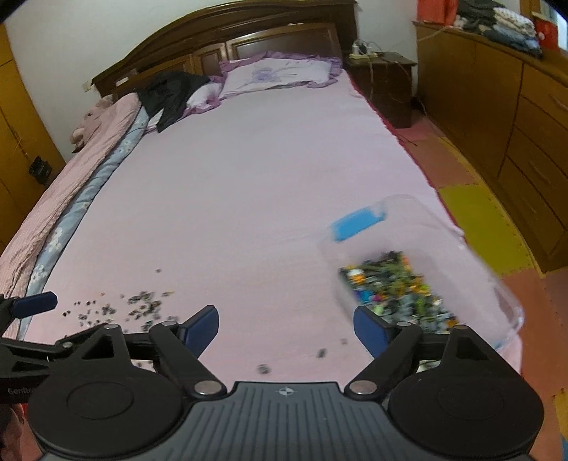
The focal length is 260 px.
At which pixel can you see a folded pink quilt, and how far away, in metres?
(71,177), 0.960 metres

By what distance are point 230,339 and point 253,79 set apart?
5.280 feet

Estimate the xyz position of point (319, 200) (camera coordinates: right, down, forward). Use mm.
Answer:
(76, -116, 648)

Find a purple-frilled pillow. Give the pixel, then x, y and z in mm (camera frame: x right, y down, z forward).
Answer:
(280,72), at (-54, -1123, 1430)

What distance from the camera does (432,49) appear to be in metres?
1.26

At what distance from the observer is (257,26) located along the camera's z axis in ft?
4.61

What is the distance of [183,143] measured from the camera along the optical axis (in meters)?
1.10

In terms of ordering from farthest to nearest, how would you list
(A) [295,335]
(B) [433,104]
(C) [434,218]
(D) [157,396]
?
(B) [433,104] > (C) [434,218] > (A) [295,335] > (D) [157,396]

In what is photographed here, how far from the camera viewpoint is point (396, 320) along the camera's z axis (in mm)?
366

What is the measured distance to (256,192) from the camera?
716 mm

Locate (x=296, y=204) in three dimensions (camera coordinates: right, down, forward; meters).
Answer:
(0.019, -0.104, 0.650)

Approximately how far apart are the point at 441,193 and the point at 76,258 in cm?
171.5

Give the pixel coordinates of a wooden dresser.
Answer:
(514, 117)

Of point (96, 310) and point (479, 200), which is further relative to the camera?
point (479, 200)

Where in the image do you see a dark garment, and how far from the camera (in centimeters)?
(170, 92), 138.4 centimeters

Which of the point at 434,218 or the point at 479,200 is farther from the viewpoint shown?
the point at 479,200

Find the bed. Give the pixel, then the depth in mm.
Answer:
(248, 177), 779 mm

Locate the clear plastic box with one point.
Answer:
(419, 269)

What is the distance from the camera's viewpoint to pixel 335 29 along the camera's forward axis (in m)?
1.38

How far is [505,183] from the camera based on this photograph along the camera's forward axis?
3.342 feet

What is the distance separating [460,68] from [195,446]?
1.85m

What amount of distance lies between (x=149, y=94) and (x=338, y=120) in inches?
55.82

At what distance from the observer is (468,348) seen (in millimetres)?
70
